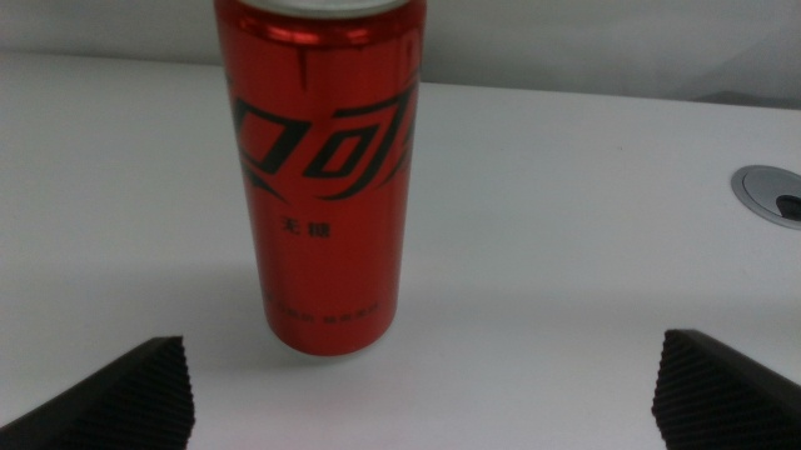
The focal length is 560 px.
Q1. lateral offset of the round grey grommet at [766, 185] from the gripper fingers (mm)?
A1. 212 millimeters right

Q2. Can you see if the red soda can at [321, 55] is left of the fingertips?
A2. yes

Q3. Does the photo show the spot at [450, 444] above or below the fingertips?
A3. below

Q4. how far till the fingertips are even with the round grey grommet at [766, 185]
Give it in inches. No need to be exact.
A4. 9 inches

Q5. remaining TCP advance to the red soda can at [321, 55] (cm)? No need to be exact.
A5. 4 centimeters

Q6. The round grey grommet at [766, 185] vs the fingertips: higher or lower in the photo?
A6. higher

